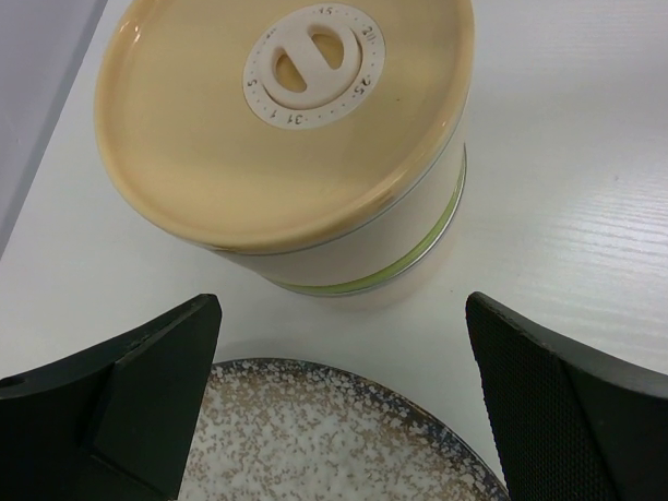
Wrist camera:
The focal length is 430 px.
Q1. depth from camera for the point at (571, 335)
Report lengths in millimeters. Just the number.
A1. 206

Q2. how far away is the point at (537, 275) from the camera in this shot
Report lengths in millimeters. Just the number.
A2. 217

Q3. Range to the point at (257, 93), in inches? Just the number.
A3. 4.9

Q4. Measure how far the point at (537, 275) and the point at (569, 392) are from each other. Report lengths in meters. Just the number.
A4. 0.149

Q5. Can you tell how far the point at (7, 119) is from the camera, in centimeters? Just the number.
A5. 33.0

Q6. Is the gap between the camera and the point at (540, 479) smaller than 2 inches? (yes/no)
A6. No.

